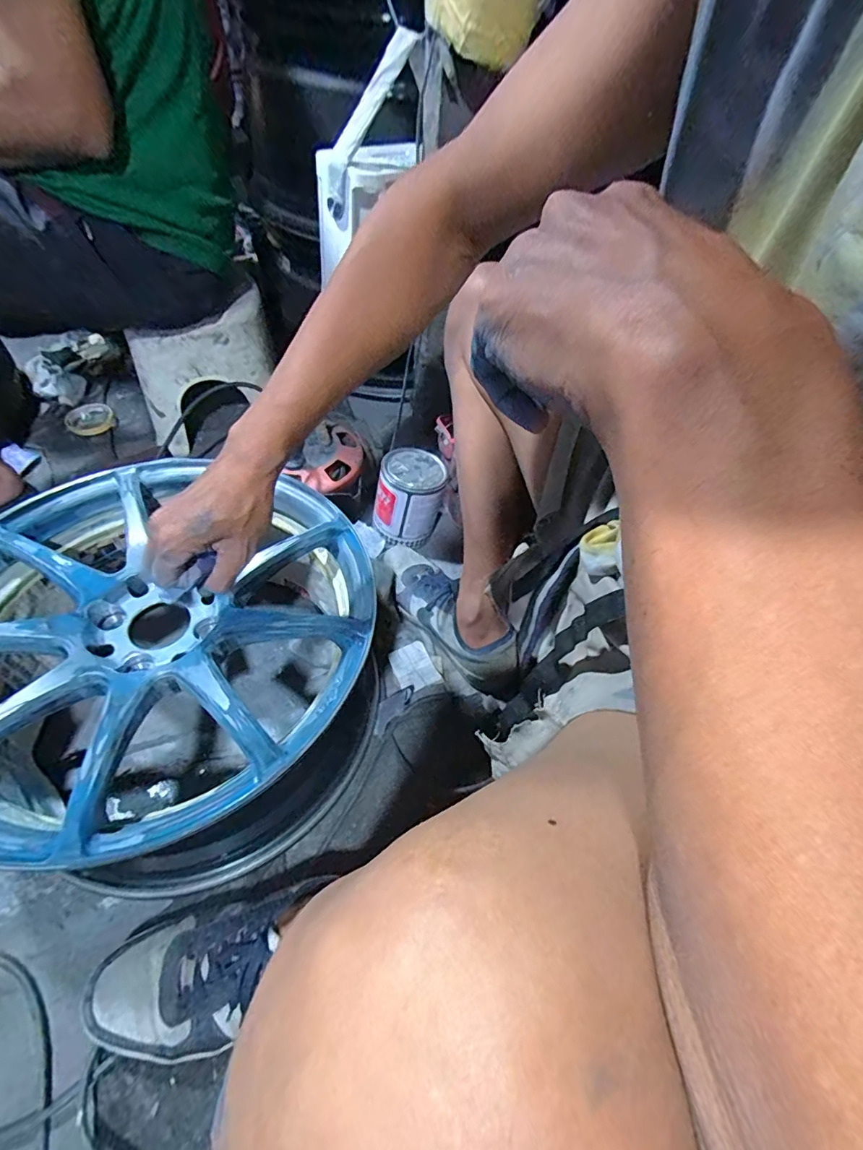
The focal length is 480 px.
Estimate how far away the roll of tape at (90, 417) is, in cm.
87.8
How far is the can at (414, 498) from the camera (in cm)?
78.9
